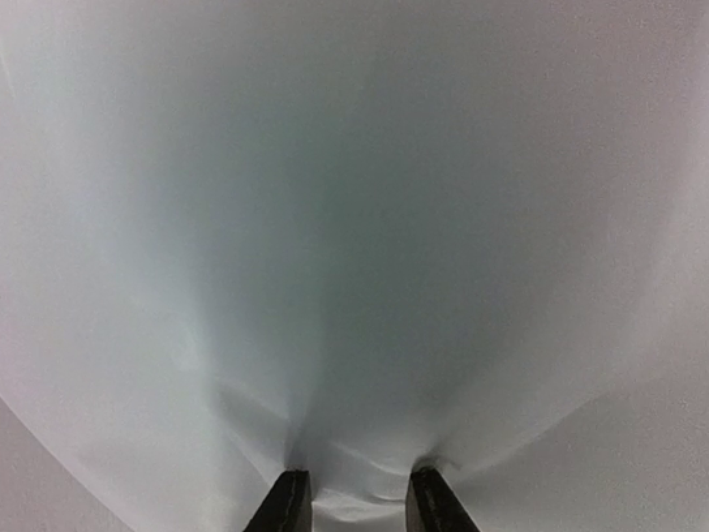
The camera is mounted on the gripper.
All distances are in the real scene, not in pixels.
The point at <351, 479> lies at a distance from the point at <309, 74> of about 91 millimeters.
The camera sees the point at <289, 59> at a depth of 91 millimeters.
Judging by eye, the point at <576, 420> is 82 millimeters from the camera.
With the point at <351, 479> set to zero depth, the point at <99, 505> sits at 27 millimeters.
